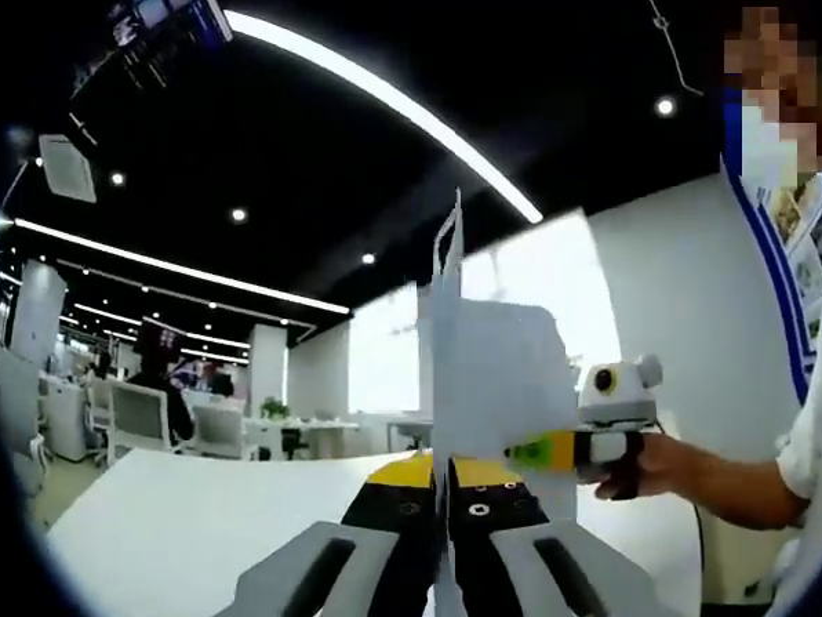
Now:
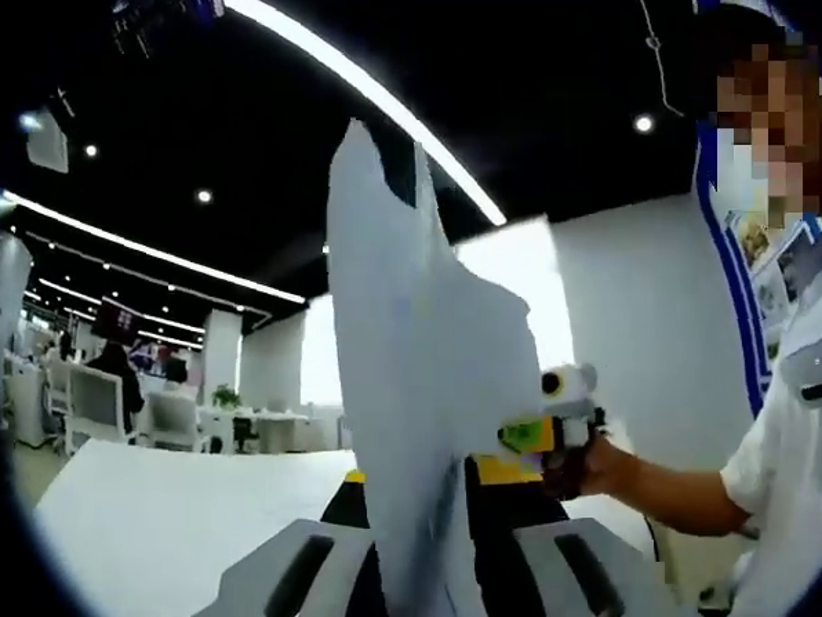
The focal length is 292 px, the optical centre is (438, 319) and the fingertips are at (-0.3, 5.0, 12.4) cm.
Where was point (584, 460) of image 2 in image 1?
[636, 460]
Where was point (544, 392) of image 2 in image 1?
[597, 390]
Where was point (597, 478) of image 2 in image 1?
[657, 477]
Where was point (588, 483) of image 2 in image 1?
[645, 483]
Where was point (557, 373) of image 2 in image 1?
[611, 370]
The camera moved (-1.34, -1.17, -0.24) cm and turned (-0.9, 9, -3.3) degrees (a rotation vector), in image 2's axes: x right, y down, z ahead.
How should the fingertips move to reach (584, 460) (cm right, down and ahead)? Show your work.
Match in image 1: (636, 460)
Lens distortion: too large to triangulate
Depth by eye ≈ 26.0 cm
Right of the camera ≈ 15.8 cm
Down from the camera ≈ 15.2 cm
From the fingertips = (right, down, depth) - fingertips = (15.8, 15.2, 26.0) - (-0.3, 5.0, 12.4) = (16.1, 10.2, 13.6) cm
Between the fingers? no
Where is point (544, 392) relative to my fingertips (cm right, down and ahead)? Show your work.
Match in image 1: (597, 390)
Lens distortion: too large to triangulate
Depth by eye ≈ 29.2 cm
Right of the camera ≈ 11.4 cm
Down from the camera ≈ 7.9 cm
From the fingertips = (right, down, depth) - fingertips = (11.4, 7.9, 29.2) - (-0.3, 5.0, 12.4) = (11.7, 2.9, 16.8) cm
Between the fingers? no
